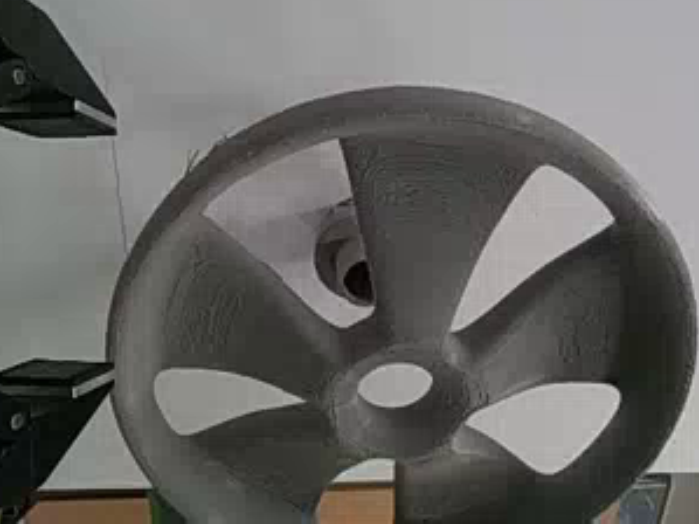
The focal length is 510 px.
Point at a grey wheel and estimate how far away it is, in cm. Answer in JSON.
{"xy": [445, 148], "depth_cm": 20.9}
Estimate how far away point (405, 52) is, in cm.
39.3
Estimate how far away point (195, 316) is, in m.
0.256
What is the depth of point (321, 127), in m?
0.194
